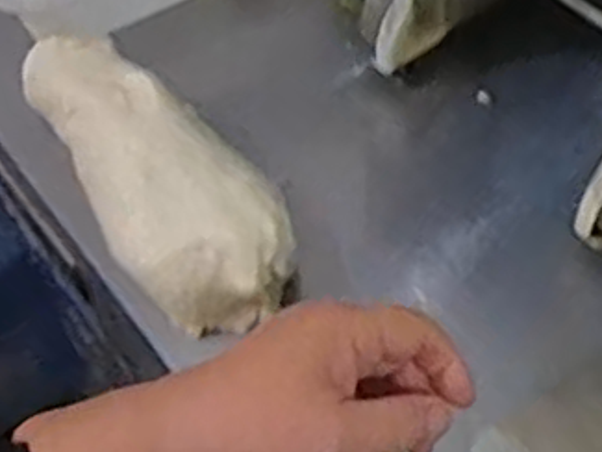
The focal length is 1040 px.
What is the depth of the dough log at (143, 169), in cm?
76.9
